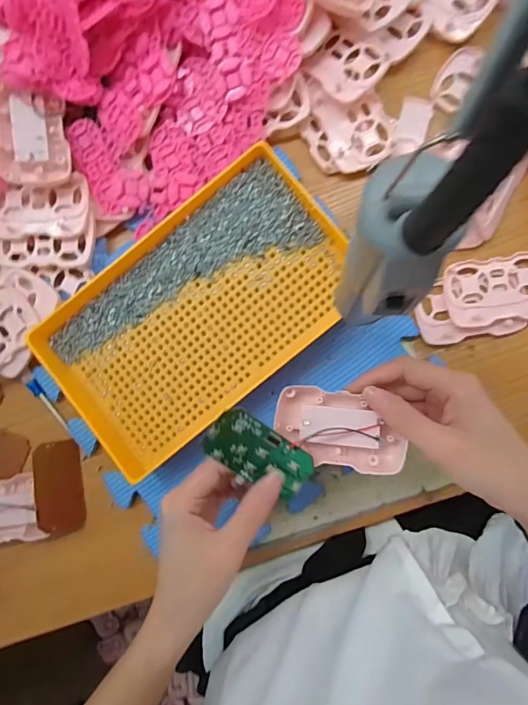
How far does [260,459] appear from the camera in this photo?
0.295 meters

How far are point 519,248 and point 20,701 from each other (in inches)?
35.23

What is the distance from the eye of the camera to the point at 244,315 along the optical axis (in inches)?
14.65

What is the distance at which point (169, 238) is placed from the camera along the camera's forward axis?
0.369 meters

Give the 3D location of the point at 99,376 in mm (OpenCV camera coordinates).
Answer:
(-137, 20, 379)

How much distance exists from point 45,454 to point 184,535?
6.57 inches

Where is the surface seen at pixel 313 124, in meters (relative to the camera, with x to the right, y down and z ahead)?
(0.043, -0.195, 0.388)

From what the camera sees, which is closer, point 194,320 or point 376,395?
point 376,395

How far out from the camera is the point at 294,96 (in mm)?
379

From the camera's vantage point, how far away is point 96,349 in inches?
14.93

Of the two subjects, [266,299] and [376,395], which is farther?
[266,299]

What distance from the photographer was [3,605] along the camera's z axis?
394mm

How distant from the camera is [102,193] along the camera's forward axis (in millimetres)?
384

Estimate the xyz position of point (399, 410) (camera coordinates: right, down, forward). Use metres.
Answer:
(0.087, 0.037, 0.290)

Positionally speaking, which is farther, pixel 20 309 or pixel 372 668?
pixel 20 309

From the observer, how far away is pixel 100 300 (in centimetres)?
37.3

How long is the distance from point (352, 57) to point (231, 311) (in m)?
0.229

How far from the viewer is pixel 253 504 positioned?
0.290 metres

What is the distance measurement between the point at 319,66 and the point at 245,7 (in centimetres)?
7.2

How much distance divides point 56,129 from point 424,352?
35.3cm

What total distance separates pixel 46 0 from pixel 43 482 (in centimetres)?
37.3
